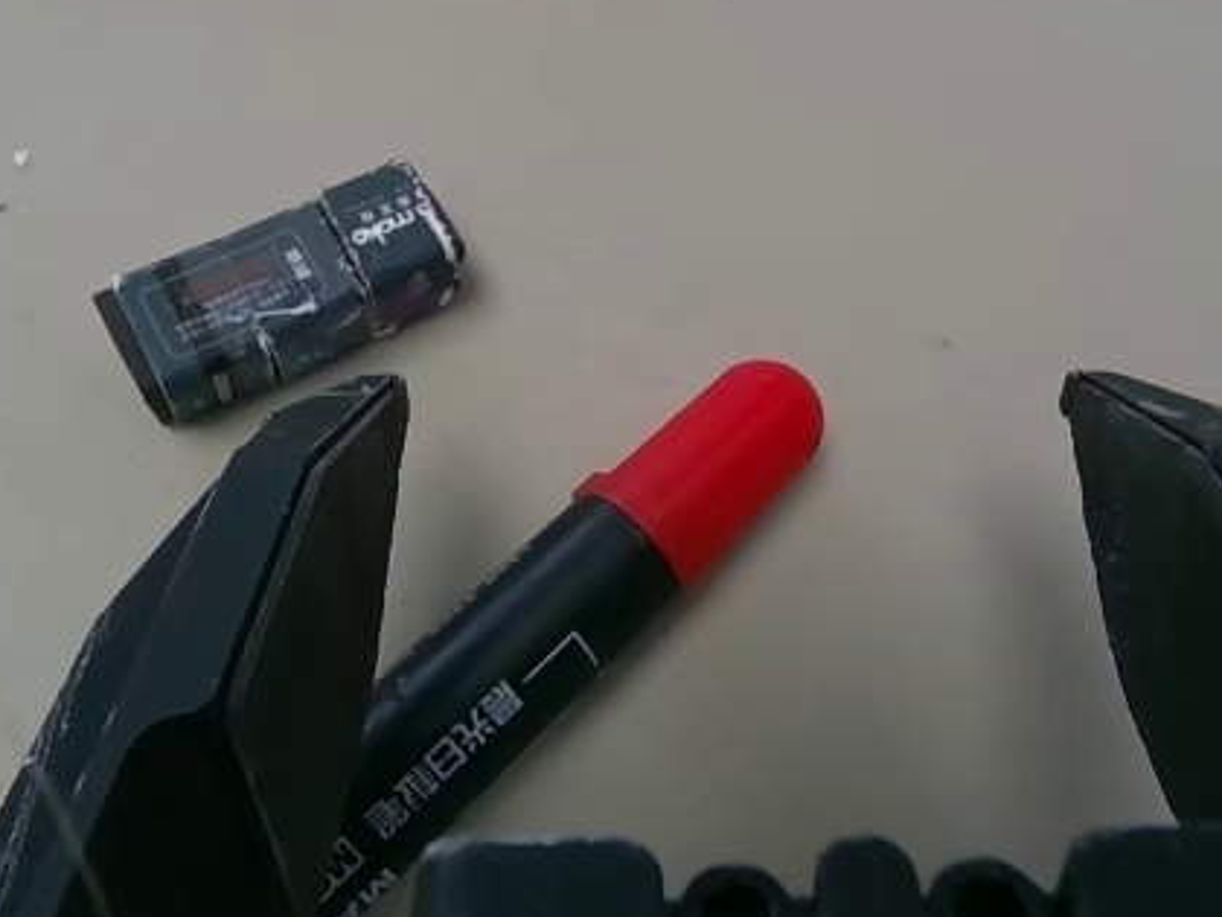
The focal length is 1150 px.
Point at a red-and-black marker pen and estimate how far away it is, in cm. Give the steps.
Location: (530, 641)
Edge pixels: (437, 629), (542, 734)
Size in pixels = √((542 - 437)² + (734 - 629)²) = 148 px
Actual size ≈ 1.7 cm
Distance = focal length · actual size / size in pixels = 1150 · 1.7 / 148 = 13.2 cm
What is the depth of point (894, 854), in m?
0.062
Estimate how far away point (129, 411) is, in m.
0.145
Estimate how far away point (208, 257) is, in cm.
13.8
